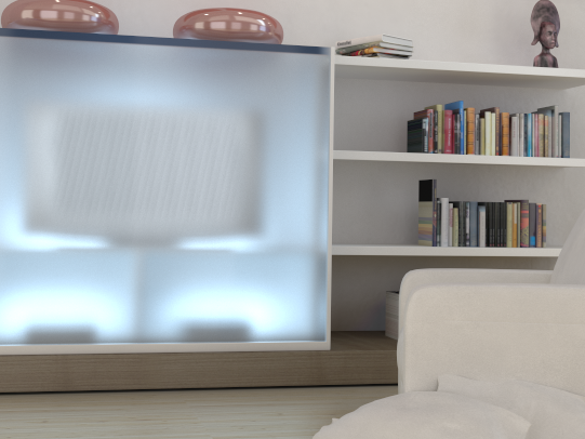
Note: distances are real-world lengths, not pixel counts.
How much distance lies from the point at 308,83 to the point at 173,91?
2.06 ft

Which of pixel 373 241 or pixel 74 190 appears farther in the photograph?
pixel 373 241

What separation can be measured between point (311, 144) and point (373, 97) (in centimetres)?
92

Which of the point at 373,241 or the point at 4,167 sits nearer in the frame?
the point at 4,167

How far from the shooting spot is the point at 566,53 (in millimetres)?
5480

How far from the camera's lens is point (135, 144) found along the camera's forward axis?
4.19m

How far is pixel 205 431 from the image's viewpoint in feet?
11.4

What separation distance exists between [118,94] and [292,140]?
2.67ft

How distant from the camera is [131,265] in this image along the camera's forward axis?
4194 mm

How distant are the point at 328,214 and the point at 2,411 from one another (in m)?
1.65

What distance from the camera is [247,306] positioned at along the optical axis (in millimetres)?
4330

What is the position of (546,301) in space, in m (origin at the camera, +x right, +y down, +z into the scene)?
(0.78, 0.25, 3.00)

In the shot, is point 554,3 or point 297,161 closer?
point 297,161

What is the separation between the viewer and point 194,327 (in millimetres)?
4272

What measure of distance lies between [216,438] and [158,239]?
3.69 feet

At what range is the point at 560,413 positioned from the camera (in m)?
2.93

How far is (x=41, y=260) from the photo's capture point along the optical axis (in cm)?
410

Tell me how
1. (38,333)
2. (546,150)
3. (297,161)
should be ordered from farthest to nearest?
1. (546,150)
2. (297,161)
3. (38,333)

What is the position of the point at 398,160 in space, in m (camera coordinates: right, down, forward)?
(0.52, -0.29, 4.74)

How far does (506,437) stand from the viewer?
2796 mm

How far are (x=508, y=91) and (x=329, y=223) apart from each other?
160cm

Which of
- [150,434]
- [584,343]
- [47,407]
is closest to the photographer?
[584,343]

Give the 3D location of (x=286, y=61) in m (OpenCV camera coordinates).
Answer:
(-0.03, -0.73, 4.36)
